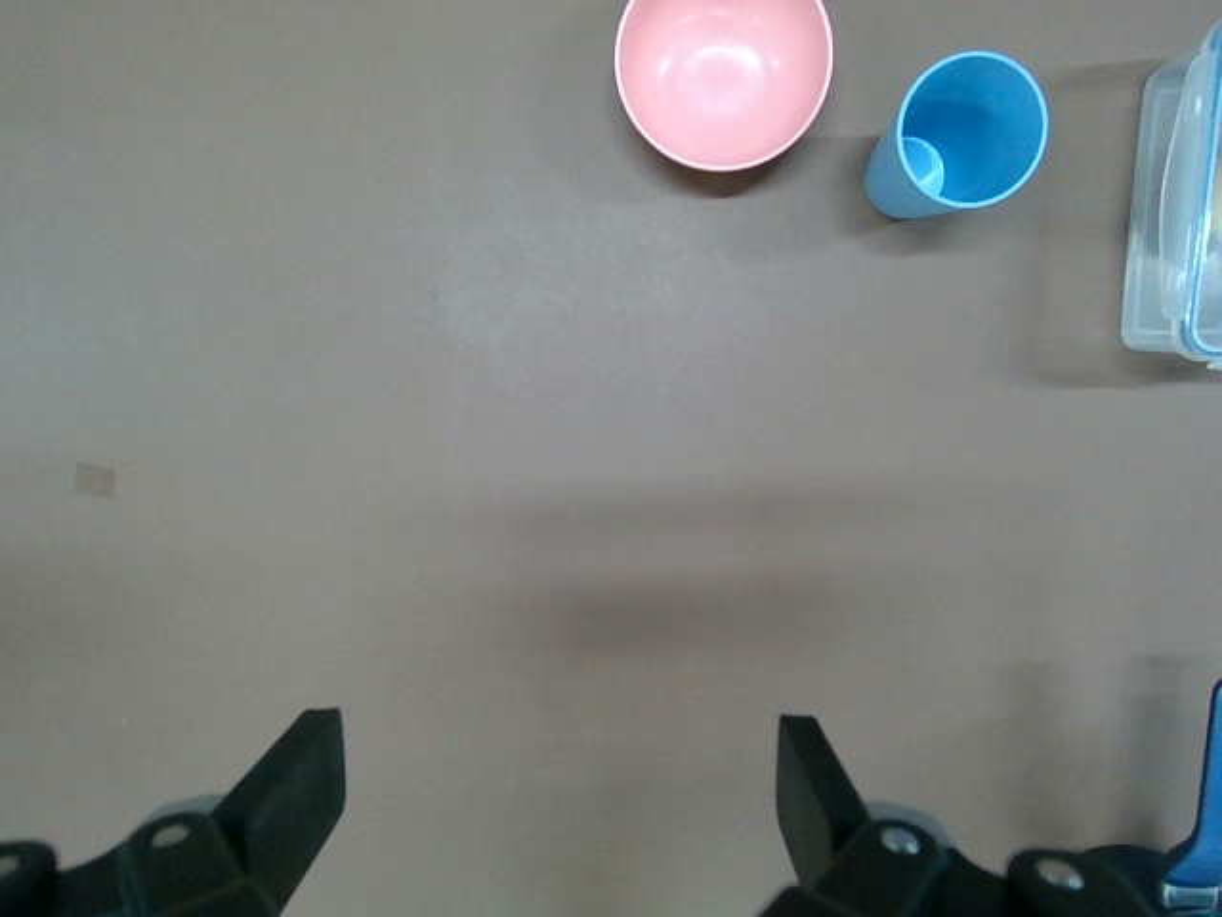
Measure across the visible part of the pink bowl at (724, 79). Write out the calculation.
True size ≈ 13.1 cm
Edges: (617, 85), (829, 85)
Size in the image = 829 - 617 = 212 px
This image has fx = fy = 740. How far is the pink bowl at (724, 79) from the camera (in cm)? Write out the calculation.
Distance from the camera = focal length · true size / size in the image = 740 · 13.1 / 212 = 45.7 cm
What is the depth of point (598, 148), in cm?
51.2
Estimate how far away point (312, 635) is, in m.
0.566
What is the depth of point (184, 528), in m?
0.559
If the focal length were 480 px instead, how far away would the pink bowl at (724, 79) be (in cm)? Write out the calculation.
Distance from the camera = focal length · true size / size in the image = 480 · 13.1 / 212 = 29.7 cm
